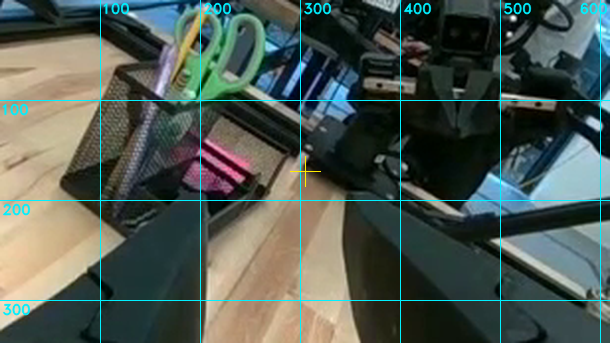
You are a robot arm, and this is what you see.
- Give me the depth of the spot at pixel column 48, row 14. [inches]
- ~26.7in
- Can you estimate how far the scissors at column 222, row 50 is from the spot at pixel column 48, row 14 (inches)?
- ~12.4in
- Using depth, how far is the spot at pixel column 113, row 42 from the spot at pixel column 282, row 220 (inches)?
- ~14.1in
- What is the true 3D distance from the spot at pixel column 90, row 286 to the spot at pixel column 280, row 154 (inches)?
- ~27.2in
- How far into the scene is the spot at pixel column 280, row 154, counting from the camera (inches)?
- ~30.0in
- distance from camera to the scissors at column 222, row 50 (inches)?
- ~18.6in
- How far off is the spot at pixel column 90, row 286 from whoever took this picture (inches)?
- ~2.8in
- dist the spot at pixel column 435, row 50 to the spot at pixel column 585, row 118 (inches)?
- ~6.1in
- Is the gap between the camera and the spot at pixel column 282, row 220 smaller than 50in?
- Yes
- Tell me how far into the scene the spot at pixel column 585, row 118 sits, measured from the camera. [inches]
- ~25.5in
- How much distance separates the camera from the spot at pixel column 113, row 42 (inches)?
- ~31.2in
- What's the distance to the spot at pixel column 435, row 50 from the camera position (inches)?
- ~24.9in
